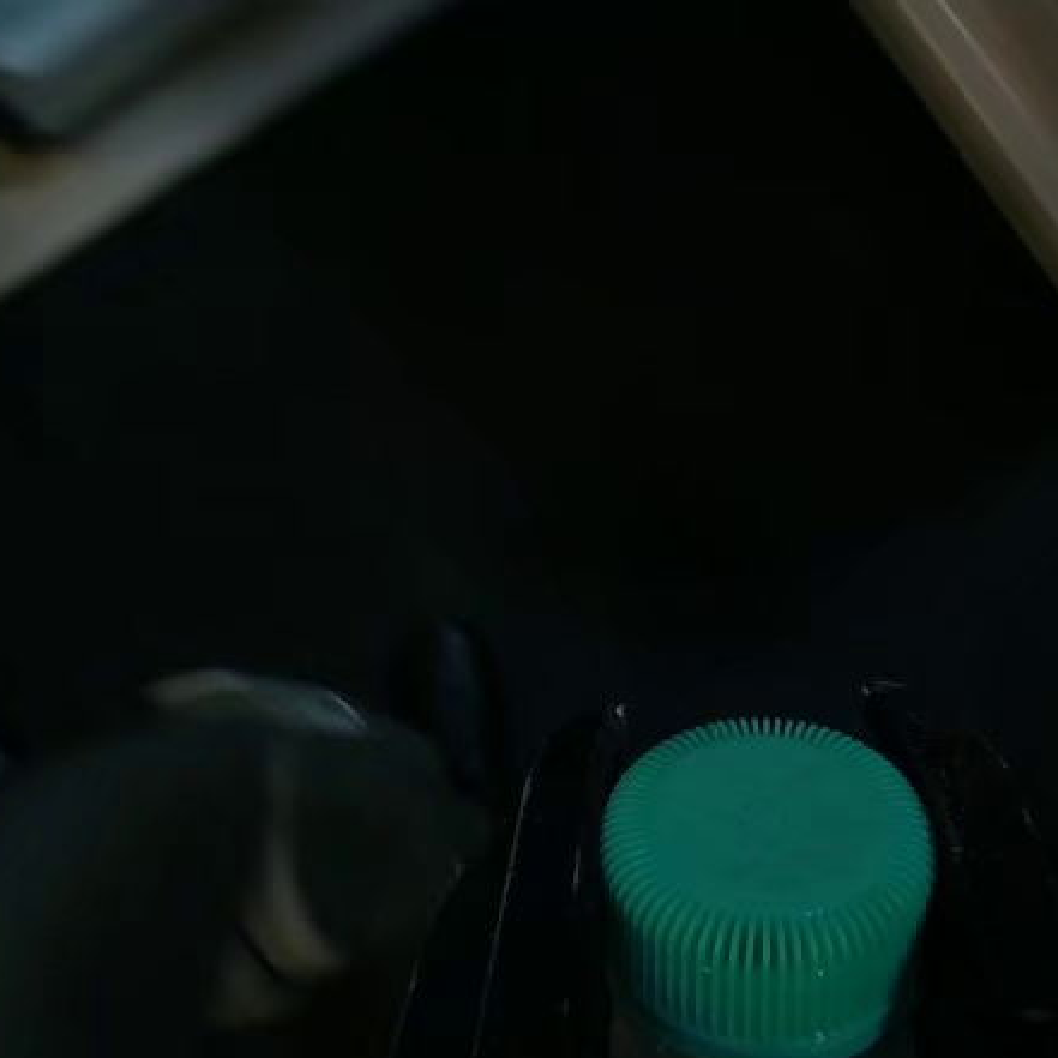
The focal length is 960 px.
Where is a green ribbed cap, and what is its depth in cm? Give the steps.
Location: (766, 840)
Edge pixels: (612, 897), (927, 897)
Size in pixels = 927 − 612 = 315 px
Physical size ≈ 2.3 cm
Depth = focal length × physical size / size in pixels = 960 × 2.3 / 315 = 7.0 cm
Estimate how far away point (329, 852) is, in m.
0.27
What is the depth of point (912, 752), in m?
0.08
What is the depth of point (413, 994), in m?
0.07
